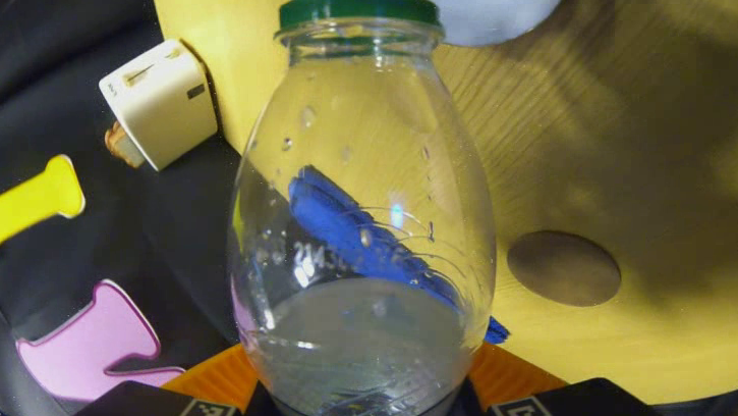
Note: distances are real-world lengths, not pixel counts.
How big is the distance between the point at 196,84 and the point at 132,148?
7.60 inches

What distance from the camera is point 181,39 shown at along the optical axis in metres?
0.421

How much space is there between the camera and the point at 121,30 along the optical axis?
0.458 m

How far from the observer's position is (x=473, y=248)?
0.076 meters

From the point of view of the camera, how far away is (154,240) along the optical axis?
1.529ft

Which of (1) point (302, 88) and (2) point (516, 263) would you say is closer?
(1) point (302, 88)

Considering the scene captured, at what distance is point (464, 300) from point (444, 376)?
2.8 cm

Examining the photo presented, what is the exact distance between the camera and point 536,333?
28.6 centimetres

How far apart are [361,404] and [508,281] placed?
222 millimetres

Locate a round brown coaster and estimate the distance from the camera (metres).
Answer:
(563,267), 0.199 metres

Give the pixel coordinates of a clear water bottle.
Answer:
[361,216]

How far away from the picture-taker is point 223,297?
0.452 metres

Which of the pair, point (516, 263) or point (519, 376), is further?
point (516, 263)

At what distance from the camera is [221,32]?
1.003ft

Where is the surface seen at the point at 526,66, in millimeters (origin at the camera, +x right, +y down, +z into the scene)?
(74, -71, 124)

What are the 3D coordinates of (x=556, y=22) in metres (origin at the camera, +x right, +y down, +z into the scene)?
(0.078, -0.083, 0.096)

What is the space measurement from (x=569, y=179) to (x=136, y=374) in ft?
1.915

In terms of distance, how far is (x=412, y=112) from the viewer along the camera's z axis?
67 millimetres

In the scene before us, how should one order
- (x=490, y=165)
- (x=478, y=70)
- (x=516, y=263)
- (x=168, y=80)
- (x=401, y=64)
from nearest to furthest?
(x=401, y=64), (x=478, y=70), (x=490, y=165), (x=516, y=263), (x=168, y=80)
